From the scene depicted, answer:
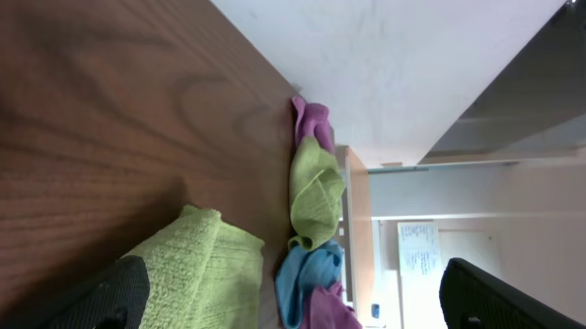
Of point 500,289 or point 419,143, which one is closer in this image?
point 500,289

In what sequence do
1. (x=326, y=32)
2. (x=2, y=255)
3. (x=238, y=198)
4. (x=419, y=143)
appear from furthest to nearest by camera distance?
(x=419, y=143) → (x=326, y=32) → (x=238, y=198) → (x=2, y=255)

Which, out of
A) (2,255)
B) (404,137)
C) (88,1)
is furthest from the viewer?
(404,137)

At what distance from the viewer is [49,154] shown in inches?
5.55

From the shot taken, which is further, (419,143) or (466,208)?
(466,208)

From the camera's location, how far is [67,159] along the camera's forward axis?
0.149m

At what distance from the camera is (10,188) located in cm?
12.5

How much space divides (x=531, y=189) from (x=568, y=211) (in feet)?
1.224

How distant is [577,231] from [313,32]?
12.275ft

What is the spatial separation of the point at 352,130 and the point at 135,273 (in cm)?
101.2

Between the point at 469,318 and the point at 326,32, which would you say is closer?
the point at 469,318

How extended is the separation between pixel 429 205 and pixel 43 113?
344.8 cm

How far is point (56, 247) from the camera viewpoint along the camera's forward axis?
142mm

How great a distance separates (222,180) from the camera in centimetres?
29.7

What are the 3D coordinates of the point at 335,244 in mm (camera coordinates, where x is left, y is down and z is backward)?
(-74, 139, -557)

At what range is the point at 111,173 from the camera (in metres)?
0.174

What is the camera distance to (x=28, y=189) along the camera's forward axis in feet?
0.432

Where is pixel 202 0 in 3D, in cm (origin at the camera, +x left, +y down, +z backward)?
(8.0, -14.5, -28.0)

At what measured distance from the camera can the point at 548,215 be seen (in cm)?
301.4

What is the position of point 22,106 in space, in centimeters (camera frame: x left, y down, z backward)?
(11.3, -2.4, -13.1)

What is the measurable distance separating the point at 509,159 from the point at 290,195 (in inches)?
87.18

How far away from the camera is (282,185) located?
471 mm

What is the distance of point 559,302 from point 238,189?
401.6 centimetres
